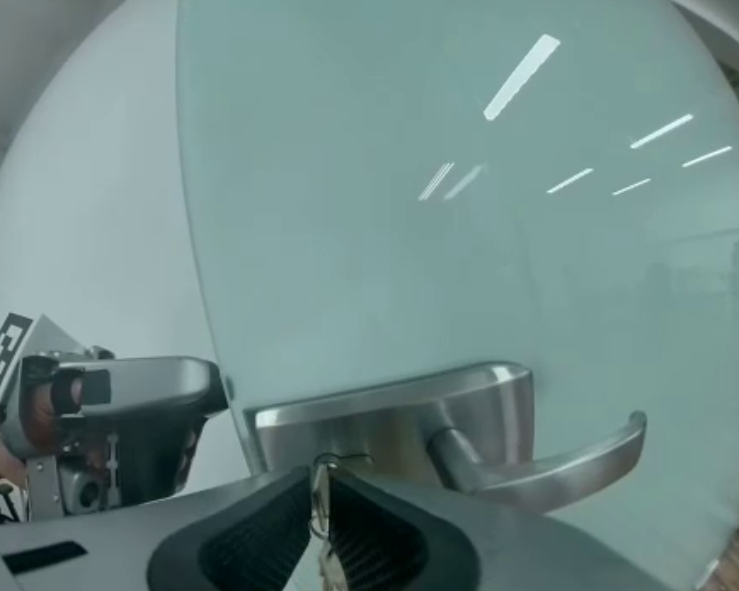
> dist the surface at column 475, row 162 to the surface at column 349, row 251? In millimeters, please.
98 mm
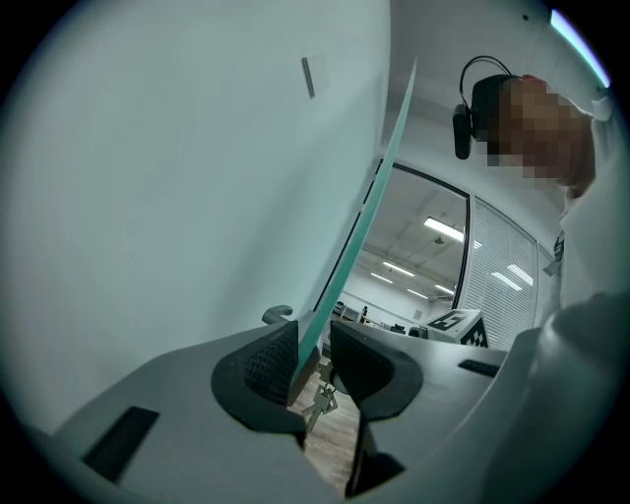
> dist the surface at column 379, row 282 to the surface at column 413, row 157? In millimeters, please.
4959 mm
